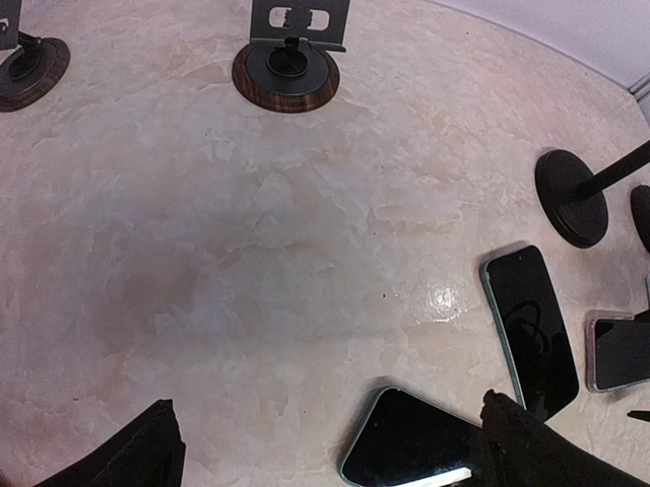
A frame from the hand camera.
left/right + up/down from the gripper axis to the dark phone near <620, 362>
The in-plane displacement from the gripper axis to the dark phone near <620, 362> amounts to 0.298 metres right and 0.138 metres down.
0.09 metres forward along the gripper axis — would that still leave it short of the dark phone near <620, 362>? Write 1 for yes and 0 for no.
1
